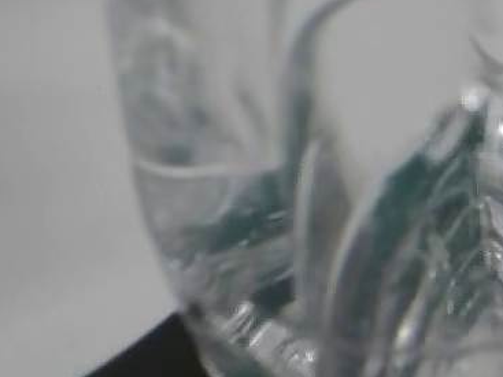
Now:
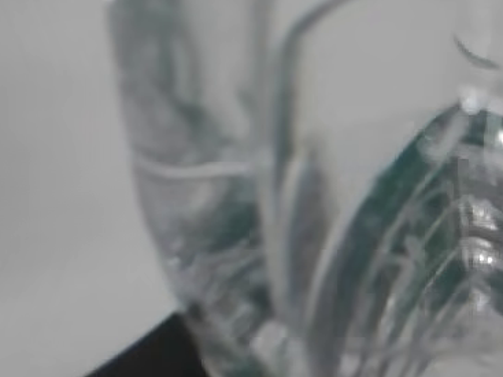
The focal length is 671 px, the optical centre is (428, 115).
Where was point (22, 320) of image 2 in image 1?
[52, 328]
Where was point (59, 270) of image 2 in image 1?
[86, 279]
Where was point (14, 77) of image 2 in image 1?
[36, 90]
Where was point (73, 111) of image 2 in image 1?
[94, 122]
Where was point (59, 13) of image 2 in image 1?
[78, 25]
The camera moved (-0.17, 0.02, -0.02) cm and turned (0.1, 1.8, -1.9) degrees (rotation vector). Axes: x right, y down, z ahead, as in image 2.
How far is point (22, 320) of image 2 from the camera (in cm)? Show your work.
In image 1: (52, 328)
Lens distortion: small
Without the rotation = (52, 328) rotated by (-0.1, -1.8, 1.9) degrees = (17, 320)
Disparity in x = 17 − 22 = -5 px, too small to triangulate
Depth ≈ 25.1 cm
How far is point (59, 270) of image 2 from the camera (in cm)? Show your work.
In image 1: (86, 279)
Lens distortion: small
Without the rotation = (86, 279) rotated by (-0.1, -1.8, 1.9) degrees = (53, 271)
Disparity in x = 53 − 59 = -6 px, too small to triangulate
Depth ≈ 26.4 cm
